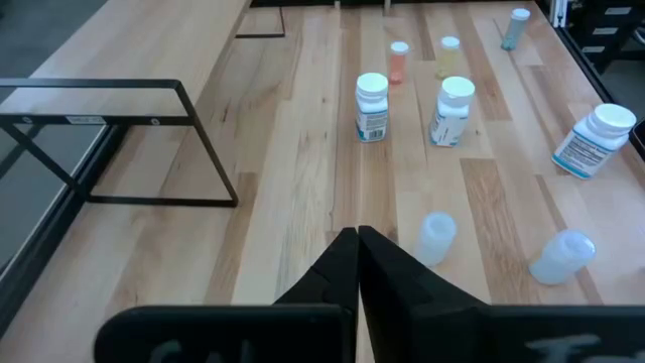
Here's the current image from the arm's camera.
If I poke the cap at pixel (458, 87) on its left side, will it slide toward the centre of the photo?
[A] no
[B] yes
[A] no
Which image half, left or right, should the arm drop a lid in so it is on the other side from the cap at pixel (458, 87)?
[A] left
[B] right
[A] left
